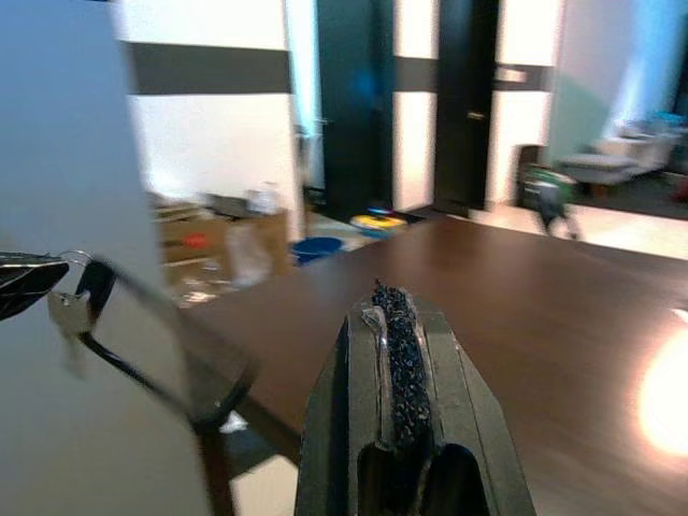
Estimate the distance from the camera to the surface at [516, 482]. Give it in inches. Tell me briefly.
About 2.5 inches.
How far is the surface at [275, 432] from where the picture was taken? Give it in inches. Tell me briefly.
Its depth is about 14.1 inches.
From this vantage point, how far off is the surface at [575, 259]? Give it in inches. Tell me briefly.
Around 29.6 inches.
Camera distance of the surface at [509, 478]? Give it in inches. Tell me briefly.
The surface at [509, 478] sits about 2.5 inches away.
